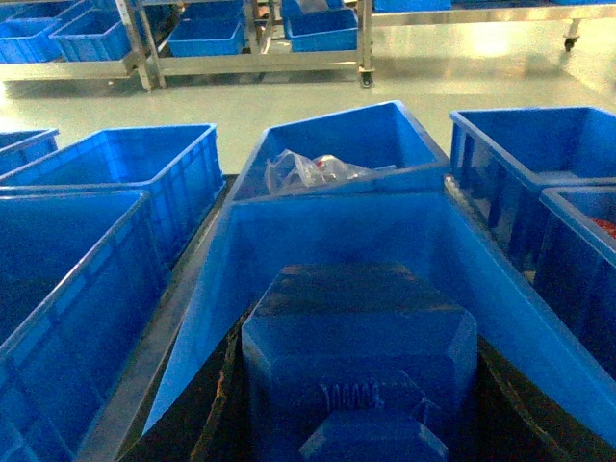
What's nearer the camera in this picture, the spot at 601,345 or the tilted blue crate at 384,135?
spot at 601,345
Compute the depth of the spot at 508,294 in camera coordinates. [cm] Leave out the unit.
38.0
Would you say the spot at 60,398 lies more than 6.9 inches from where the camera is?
Yes.
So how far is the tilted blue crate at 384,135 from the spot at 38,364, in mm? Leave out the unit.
840
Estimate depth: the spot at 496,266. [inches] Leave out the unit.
16.0
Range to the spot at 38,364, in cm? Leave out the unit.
36.5
